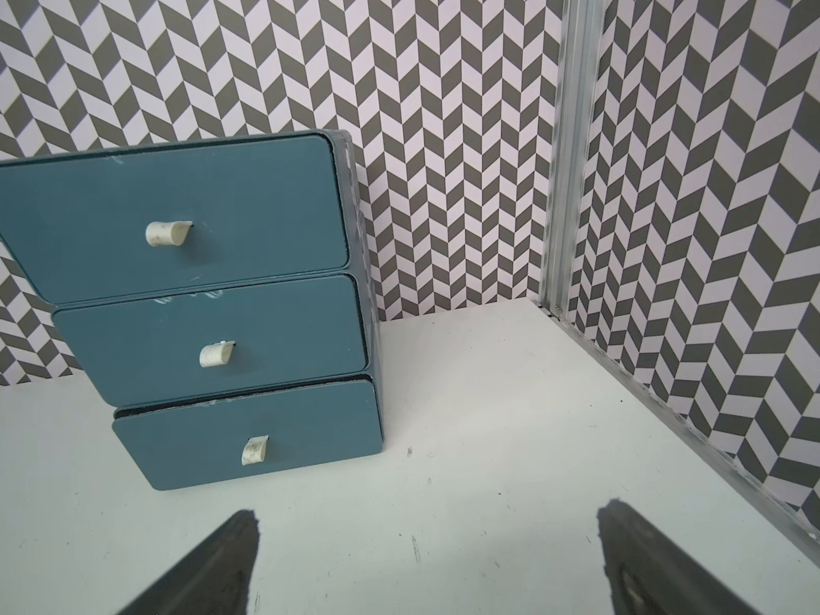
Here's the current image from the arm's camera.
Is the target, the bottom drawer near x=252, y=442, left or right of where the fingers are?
left
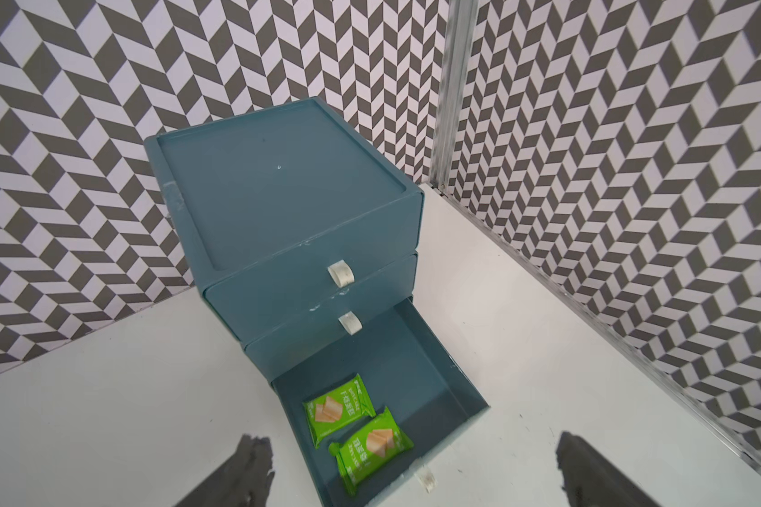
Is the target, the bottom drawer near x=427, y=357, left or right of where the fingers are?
right
